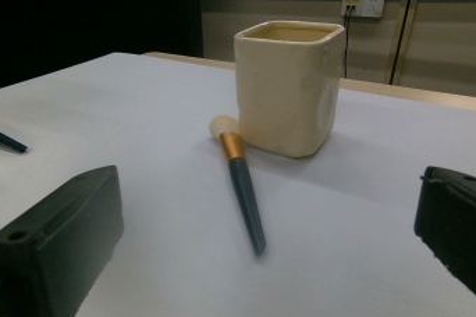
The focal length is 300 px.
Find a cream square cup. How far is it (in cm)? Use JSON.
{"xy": [290, 86], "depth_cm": 24.6}
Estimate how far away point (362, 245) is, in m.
0.201
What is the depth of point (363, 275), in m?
0.181
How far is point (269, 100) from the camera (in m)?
0.262
